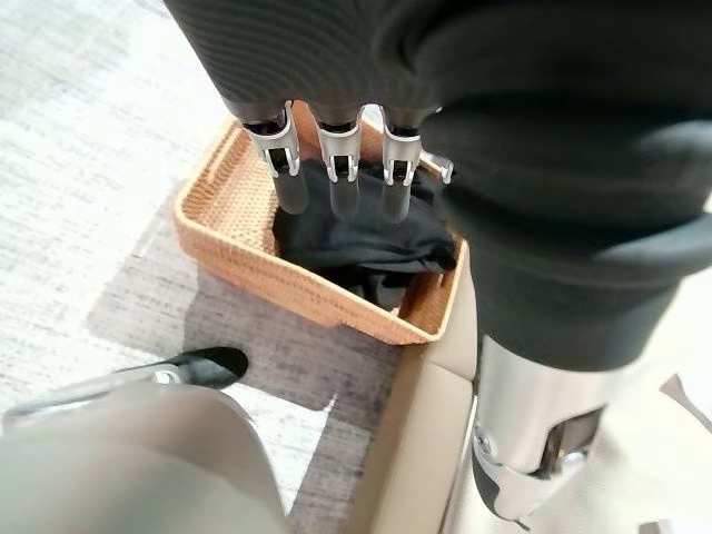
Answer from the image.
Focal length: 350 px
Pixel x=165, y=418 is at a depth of 21.1 cm.
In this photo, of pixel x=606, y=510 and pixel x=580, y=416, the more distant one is pixel x=606, y=510.
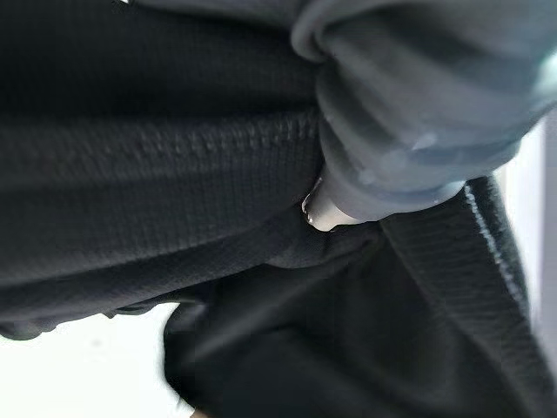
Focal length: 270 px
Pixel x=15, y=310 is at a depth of 6.3 cm.
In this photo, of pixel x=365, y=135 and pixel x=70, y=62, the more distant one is pixel x=365, y=135.
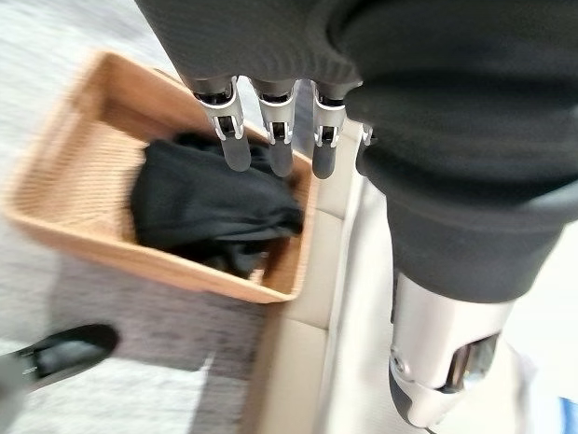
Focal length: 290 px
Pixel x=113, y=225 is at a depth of 44.8 cm.
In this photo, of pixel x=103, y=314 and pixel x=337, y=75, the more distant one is pixel x=103, y=314.
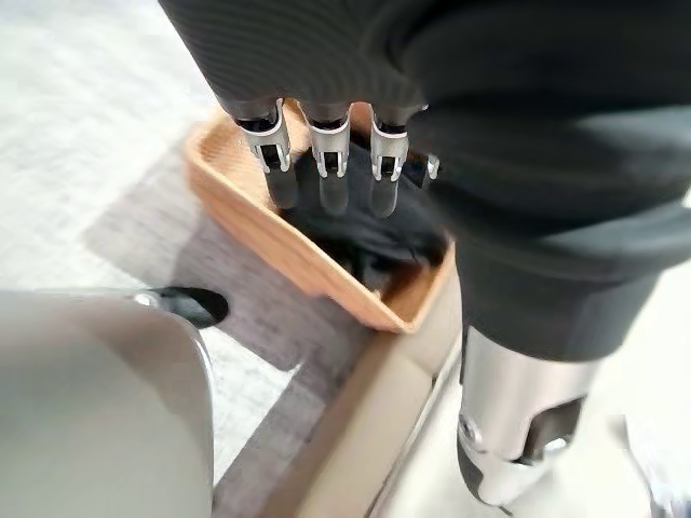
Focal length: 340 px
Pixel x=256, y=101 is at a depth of 9.4 cm.
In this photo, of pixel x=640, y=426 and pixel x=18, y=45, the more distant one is pixel x=18, y=45.
